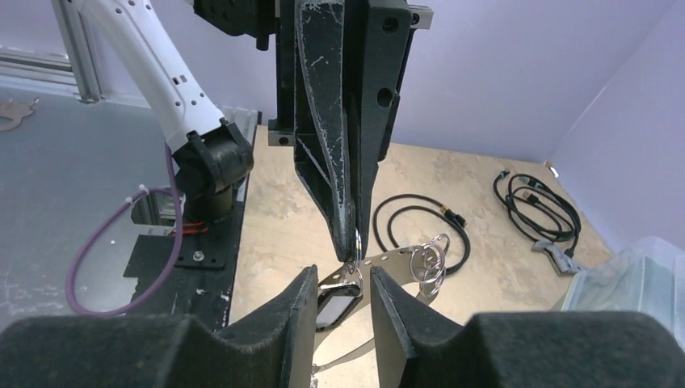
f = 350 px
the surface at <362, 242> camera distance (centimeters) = 17.4
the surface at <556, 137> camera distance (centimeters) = 87.0
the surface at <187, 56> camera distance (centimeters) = 64.5
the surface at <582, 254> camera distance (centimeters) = 66.8
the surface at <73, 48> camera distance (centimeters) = 58.4
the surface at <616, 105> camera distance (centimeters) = 74.6
